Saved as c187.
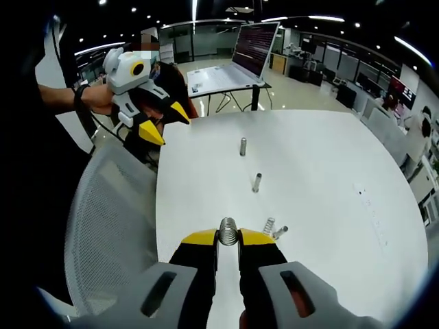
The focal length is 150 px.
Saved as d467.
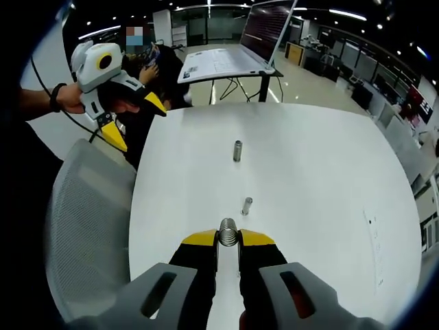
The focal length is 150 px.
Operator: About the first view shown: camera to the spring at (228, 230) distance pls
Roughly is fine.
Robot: 117 millimeters
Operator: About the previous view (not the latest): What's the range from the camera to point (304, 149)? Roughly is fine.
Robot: 428 millimeters
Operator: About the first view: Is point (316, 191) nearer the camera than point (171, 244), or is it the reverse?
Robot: Point (171, 244)
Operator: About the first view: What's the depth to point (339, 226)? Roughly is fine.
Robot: 254 millimeters
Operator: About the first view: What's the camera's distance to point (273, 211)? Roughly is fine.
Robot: 301 millimeters
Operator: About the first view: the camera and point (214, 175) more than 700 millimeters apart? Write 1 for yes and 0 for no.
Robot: 0
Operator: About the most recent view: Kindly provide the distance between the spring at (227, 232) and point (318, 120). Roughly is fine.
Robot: 519 millimeters
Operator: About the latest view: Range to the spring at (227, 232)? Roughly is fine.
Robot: 115 millimeters
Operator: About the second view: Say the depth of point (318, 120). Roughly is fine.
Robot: 435 millimeters
